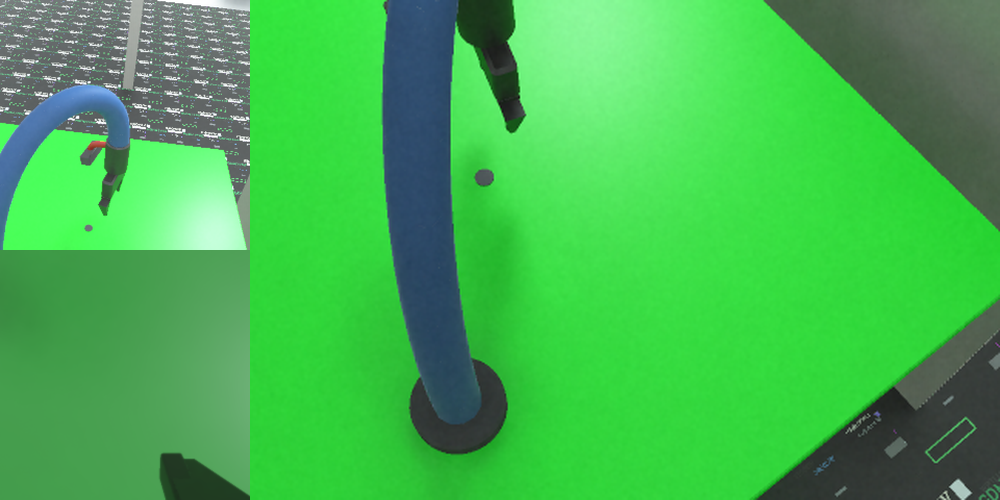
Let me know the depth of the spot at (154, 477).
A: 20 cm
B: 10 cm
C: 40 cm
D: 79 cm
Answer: A
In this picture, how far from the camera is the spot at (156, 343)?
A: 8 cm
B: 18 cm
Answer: B
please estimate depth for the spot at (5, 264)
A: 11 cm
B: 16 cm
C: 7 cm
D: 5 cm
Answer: B
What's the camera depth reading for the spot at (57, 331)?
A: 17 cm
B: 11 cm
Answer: A
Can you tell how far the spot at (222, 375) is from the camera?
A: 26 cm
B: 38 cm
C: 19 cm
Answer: C
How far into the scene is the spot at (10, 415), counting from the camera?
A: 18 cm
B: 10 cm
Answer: A
